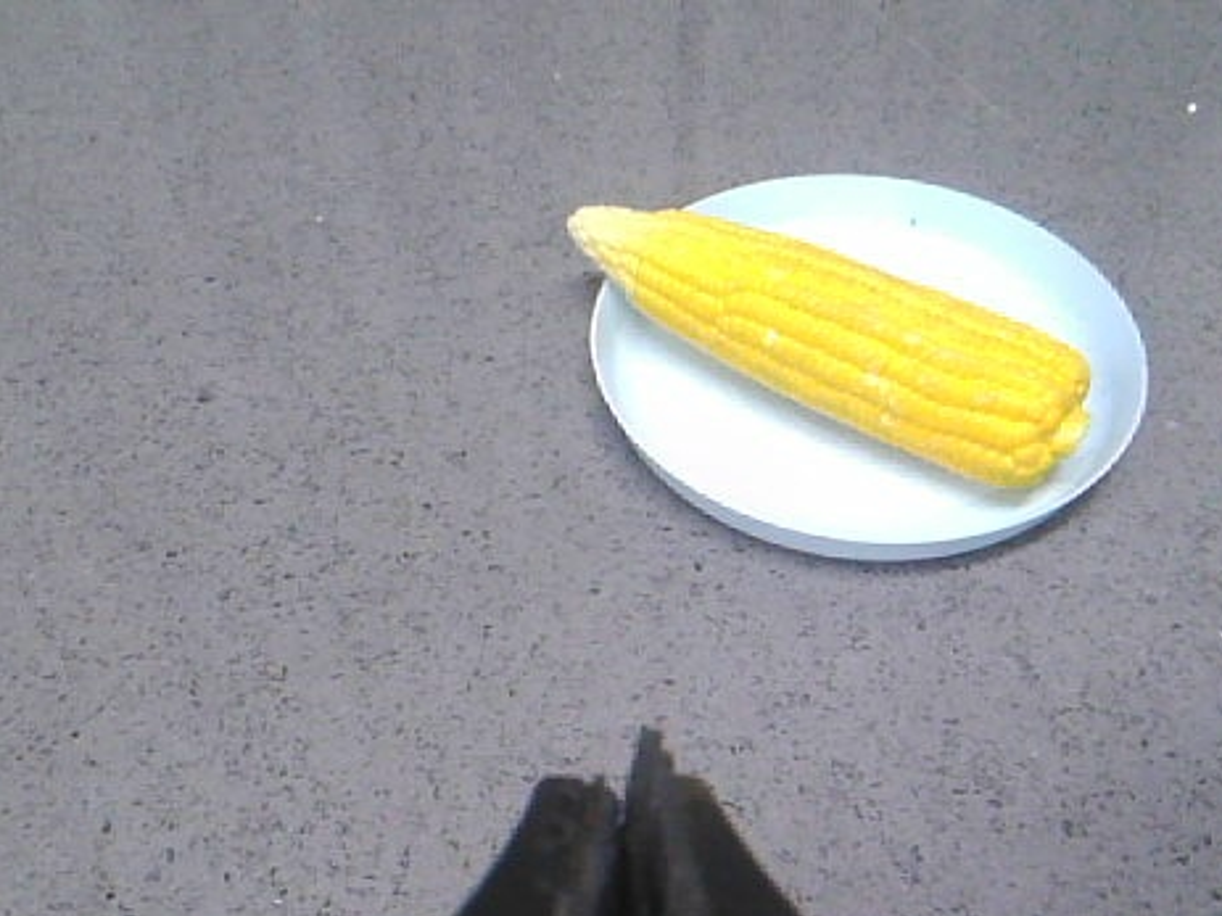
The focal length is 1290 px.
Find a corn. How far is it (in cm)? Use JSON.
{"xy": [938, 376], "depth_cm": 38.6}
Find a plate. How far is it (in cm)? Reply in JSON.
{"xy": [779, 473], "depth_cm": 41.4}
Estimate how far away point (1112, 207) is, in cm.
51.1
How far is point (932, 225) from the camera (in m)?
0.49
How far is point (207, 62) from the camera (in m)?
0.58
